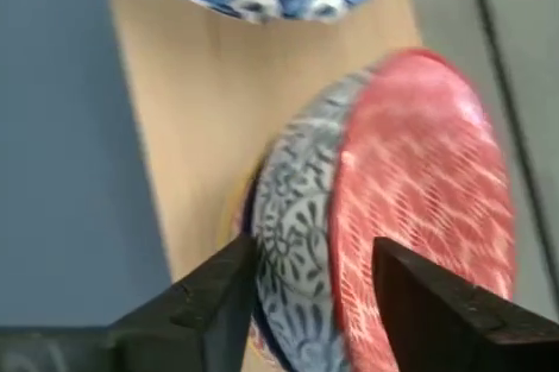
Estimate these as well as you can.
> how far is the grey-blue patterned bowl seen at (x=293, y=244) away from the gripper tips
Around 0.5 in to the grey-blue patterned bowl seen at (x=293, y=244).
